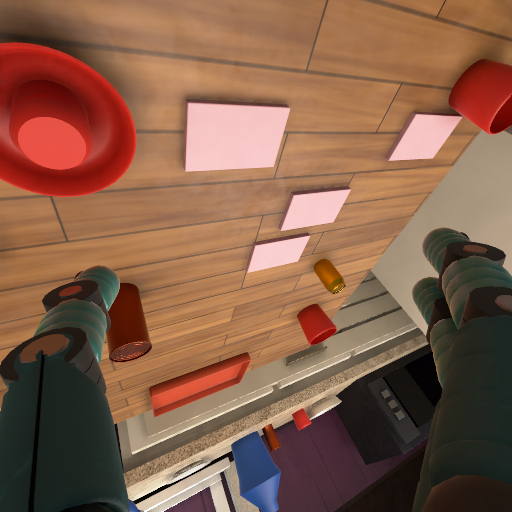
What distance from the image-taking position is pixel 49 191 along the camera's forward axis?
30.0cm

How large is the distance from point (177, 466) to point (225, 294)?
4.119ft

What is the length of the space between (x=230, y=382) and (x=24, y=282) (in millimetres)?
976

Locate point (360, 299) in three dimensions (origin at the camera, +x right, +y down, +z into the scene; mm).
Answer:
(820, 341, 2245)

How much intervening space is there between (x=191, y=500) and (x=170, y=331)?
1.86 m

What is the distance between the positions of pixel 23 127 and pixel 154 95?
0.14 m

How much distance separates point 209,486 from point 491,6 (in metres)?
2.56

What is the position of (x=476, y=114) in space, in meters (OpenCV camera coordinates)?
(0.369, -0.237, 0.478)

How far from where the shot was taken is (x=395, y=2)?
35.0cm

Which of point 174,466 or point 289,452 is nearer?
point 174,466

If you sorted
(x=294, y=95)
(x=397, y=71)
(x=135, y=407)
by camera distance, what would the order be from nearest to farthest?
1. (x=294, y=95)
2. (x=397, y=71)
3. (x=135, y=407)

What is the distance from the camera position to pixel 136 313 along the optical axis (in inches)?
19.16

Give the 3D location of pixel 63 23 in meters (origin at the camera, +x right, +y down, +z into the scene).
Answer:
(-0.165, -0.199, 0.244)

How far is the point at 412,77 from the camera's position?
17.56 inches

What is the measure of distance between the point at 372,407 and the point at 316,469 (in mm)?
711

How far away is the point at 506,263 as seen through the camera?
1243 millimetres

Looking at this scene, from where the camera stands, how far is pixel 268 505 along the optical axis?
5.058 ft

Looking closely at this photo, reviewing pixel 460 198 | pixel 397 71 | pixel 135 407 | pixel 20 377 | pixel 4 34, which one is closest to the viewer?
pixel 20 377

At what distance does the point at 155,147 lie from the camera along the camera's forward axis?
1.172ft

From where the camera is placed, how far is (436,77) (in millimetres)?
467

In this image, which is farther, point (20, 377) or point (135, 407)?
point (135, 407)

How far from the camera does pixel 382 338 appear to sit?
206.4cm
